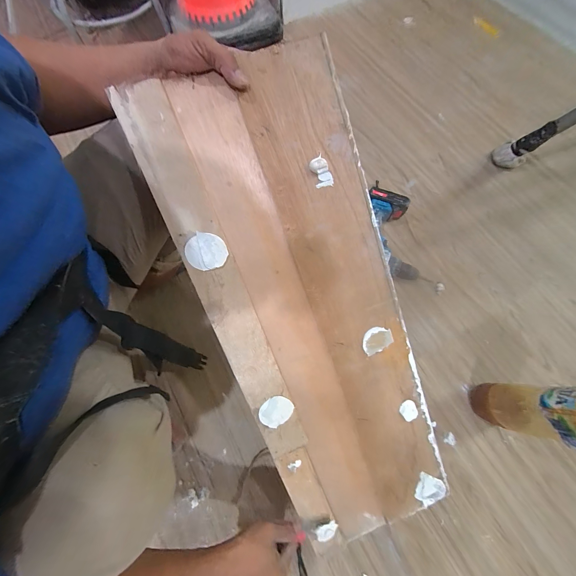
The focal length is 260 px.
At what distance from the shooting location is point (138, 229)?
14.95 inches

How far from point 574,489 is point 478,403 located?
23.6 centimetres

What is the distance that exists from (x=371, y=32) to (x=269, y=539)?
146.6 centimetres

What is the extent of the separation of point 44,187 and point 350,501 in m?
0.61

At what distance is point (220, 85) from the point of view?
12.33 inches

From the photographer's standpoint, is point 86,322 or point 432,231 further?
point 432,231

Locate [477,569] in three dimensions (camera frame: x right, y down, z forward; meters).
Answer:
(0.345, 0.511, 0.493)

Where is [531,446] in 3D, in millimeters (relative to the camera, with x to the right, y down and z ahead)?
(498, 323, 548)

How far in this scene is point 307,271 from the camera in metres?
0.38

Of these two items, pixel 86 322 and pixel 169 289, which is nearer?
pixel 86 322

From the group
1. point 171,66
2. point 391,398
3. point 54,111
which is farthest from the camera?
point 391,398

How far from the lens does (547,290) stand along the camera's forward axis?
0.67 metres

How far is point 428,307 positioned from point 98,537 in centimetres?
66.5

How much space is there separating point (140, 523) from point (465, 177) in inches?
39.89

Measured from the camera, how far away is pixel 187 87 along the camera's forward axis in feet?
1.01

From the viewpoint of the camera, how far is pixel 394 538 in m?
0.51

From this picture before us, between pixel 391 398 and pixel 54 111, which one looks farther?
pixel 391 398

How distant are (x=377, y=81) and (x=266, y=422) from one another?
1.09 m

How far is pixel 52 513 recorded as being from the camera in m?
0.20

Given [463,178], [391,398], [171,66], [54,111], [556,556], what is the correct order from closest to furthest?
[171,66] → [54,111] → [391,398] → [556,556] → [463,178]

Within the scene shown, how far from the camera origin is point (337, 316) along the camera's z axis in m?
0.40

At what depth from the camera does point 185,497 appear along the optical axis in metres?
0.54

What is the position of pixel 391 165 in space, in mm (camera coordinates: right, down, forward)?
(318, -376, 792)
